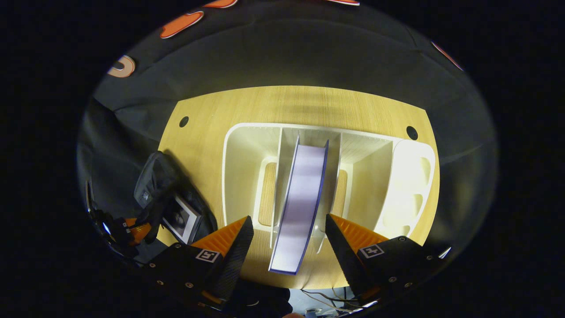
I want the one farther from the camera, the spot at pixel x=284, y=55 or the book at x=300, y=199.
the spot at pixel x=284, y=55
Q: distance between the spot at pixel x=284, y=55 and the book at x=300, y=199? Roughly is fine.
34 cm
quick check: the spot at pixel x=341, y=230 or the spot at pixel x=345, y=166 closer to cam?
the spot at pixel x=341, y=230
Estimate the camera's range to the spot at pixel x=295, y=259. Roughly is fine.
11 cm
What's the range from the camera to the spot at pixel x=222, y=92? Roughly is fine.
46 cm
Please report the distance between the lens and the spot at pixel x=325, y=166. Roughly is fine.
12 cm
